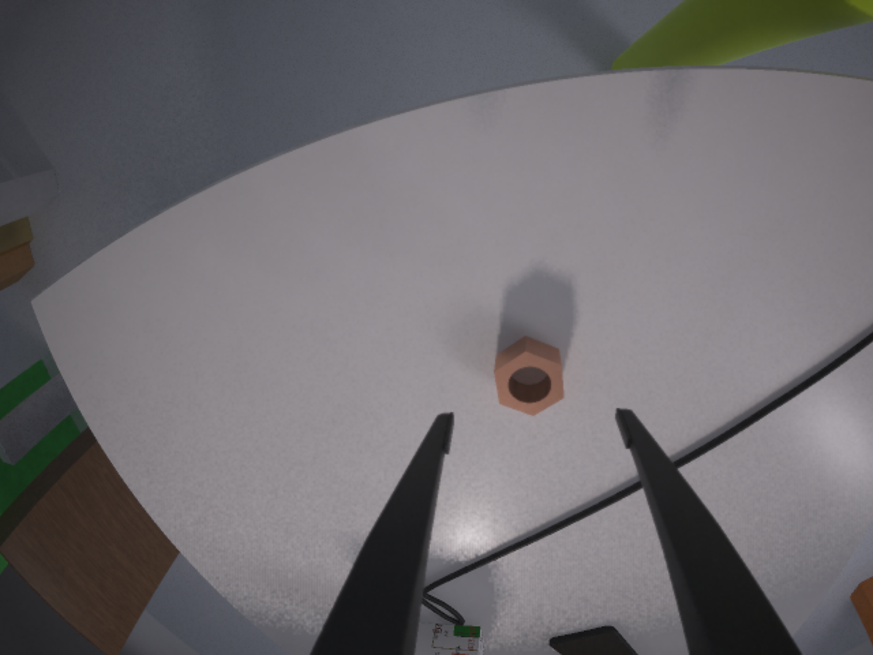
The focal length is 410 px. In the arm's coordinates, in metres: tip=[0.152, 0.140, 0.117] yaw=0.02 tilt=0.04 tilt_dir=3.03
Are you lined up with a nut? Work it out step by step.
Nut: at (535, 392)
Spot straight below the gripper: (532, 353)
Gap right in the image ~ 0.001 m
Gap up in the image ~ -0.018 m
Image right, in the arm's axes = (cos(yaw), sin(yaw)) = (cos(0.02), sin(0.02)) = (1.000, 0.020)
Image up, in the arm's axes = (-sin(yaw), cos(yaw)) = (-0.020, 1.000)
Move = gap right * image right + gap up * image up = 0.001 * (1.000, 0.020) + (-0.018) * (-0.020, 1.000) = (0.001, -0.018) m
Goal = tip + move = (0.152, 0.140) + (0.001, -0.018) = (0.153, 0.122) m
Length of the move = sqrt(0.001**2 + (-0.018)**2) = 0.018 m
Lined up (within 0.02 m)? 0.018 < 0.02, so yes
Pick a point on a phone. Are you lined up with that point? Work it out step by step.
Phone: at (592, 643)
Spot straight below the gripper: (532, 353)
Gap right in the image ~ 0.073 m
Gap up in the image ~ -0.349 m
Image right, in the arm's axes = (cos(yaw), sin(yaw)) = (cos(0.02), sin(0.02)) = (1.000, 0.020)
Image up, in the arm's axes = (-sin(yaw), cos(yaw)) = (-0.020, 1.000)
Move = gap right * image right + gap up * image up = 0.073 * (1.000, 0.020) + (-0.349) * (-0.020, 1.000) = (0.080, -0.348) m
Goal = tip + move = (0.152, 0.140) + (0.080, -0.348) = (0.232, -0.208) m
Length of the move = sqrt(0.080**2 + (-0.348)**2) = 0.357 m
Lined up (within 0.02 m)? 0.357 >= 0.02, so no
